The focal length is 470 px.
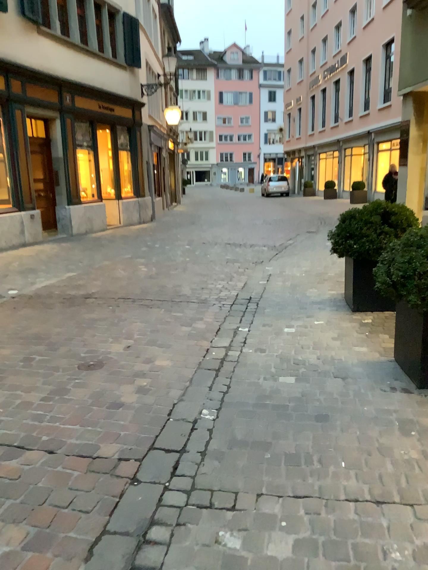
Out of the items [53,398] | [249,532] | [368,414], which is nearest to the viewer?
[249,532]

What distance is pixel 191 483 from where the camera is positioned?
202 centimetres

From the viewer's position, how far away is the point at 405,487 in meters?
1.91

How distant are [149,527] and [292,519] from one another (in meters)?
0.54

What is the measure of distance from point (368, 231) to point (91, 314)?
261 centimetres

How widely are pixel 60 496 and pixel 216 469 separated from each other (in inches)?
26.1

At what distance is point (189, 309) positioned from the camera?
4555 millimetres

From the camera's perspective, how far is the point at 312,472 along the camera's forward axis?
80.7 inches

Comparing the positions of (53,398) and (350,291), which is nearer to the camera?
(53,398)

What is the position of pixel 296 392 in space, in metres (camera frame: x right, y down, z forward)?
(0.50, 0.68, 2.84)

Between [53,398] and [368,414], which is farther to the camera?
[53,398]

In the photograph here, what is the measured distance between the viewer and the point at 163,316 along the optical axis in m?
4.33

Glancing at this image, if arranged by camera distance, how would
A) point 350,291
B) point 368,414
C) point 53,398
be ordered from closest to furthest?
1. point 368,414
2. point 53,398
3. point 350,291

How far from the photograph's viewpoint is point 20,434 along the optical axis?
2.36 meters

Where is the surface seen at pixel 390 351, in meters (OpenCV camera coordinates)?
(1.26, 0.52, 3.36)

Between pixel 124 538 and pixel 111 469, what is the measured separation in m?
0.42

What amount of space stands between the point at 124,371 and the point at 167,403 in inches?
20.3

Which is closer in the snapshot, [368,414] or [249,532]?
[249,532]

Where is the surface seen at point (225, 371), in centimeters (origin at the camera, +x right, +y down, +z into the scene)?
(8, 63, 317)

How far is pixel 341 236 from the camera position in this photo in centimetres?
451

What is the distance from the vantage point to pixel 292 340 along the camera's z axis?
369 centimetres

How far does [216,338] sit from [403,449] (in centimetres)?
186

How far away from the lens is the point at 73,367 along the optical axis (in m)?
3.18
